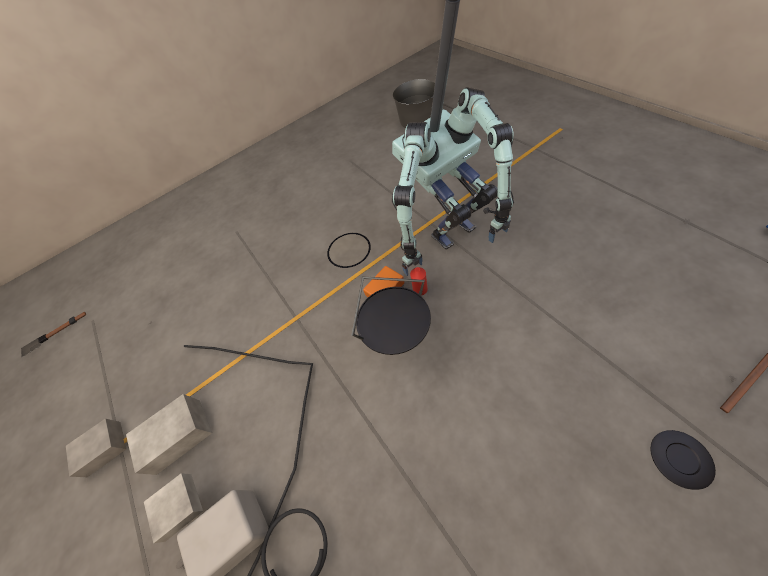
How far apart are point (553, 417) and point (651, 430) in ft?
1.285

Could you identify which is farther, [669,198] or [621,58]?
[621,58]

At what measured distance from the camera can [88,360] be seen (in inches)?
84.78

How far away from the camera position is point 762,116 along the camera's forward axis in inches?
81.59

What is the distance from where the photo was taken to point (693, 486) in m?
1.310

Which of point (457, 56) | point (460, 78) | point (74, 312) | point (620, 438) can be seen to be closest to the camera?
point (620, 438)

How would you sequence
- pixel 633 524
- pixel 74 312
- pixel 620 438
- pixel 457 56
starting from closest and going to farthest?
pixel 633 524, pixel 620 438, pixel 74 312, pixel 457 56

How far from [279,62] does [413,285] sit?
245.0cm

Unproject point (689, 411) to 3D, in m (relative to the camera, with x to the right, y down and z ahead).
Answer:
(1.343, 0.543, 1.454)

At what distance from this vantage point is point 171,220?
2.789 m

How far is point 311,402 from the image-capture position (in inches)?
69.22

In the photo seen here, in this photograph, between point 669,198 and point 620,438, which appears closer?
point 620,438

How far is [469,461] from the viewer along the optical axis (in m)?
1.493

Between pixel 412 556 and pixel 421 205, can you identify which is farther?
pixel 421 205

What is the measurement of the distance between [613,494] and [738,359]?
889mm

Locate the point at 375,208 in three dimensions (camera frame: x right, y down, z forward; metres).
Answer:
(-0.063, -0.591, 2.456)

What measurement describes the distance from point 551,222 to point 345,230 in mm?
1378

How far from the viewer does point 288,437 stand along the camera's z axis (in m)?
1.682

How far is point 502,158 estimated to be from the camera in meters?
1.437

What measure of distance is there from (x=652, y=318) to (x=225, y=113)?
3.455m

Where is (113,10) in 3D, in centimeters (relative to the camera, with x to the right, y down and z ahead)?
(-175.5, -180.1, 214.6)

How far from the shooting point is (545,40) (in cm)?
284.0

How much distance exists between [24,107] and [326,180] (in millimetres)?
1993
